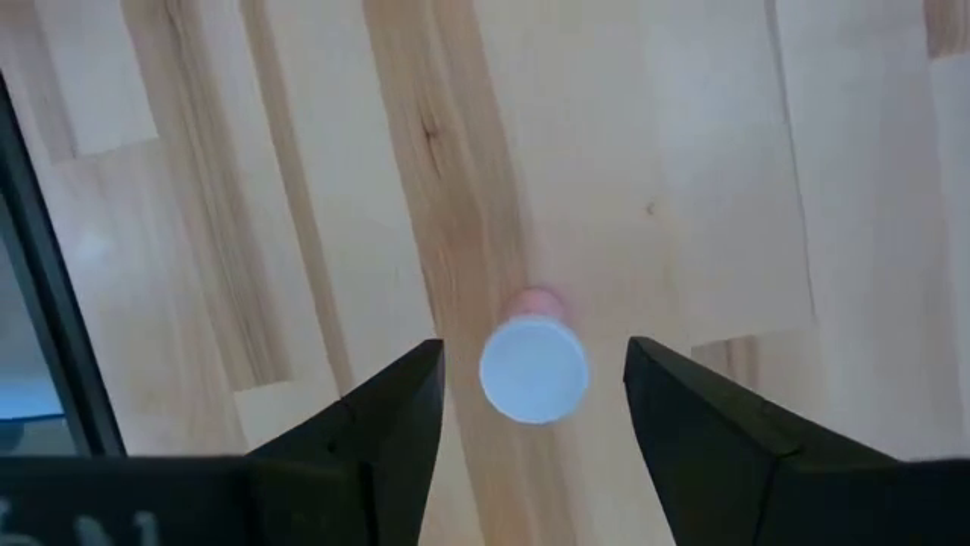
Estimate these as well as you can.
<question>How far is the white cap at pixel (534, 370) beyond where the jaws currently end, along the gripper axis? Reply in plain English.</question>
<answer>Depth-wise, along the approach, the white cap at pixel (534, 370) lies in front of the fingers by 6mm.</answer>
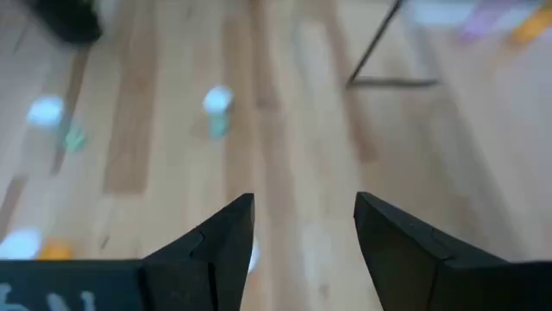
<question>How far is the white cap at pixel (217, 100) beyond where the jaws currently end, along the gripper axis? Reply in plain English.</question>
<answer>Depth-wise, along the approach, the white cap at pixel (217, 100) lies in front of the fingers by 211mm.</answer>
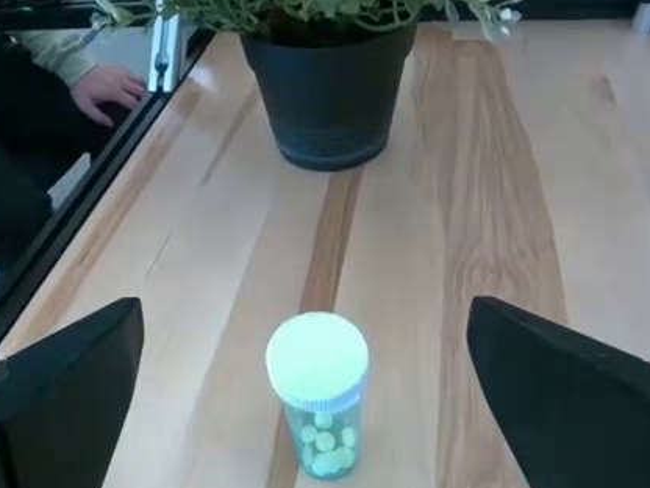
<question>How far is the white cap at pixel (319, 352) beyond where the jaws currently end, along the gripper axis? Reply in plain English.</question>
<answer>Depth-wise, along the approach, the white cap at pixel (319, 352) lies in front of the fingers by 16mm.</answer>
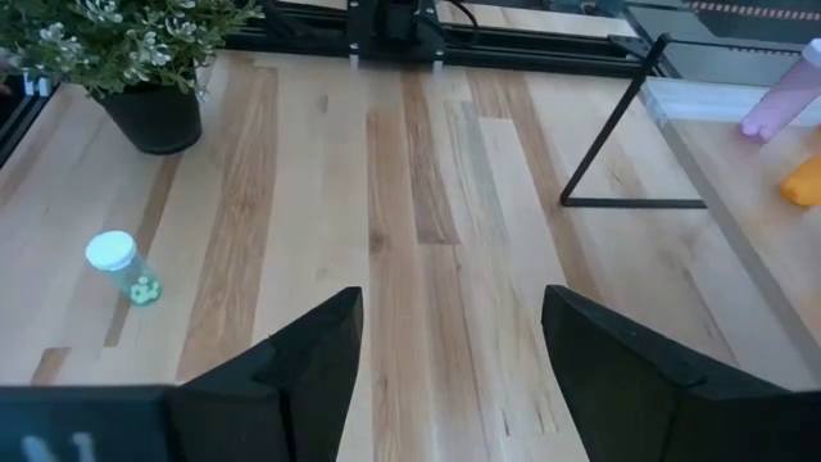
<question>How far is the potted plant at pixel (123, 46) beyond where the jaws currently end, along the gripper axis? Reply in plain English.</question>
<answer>Depth-wise, along the approach, the potted plant at pixel (123, 46) lies in front of the fingers by 203mm.</answer>
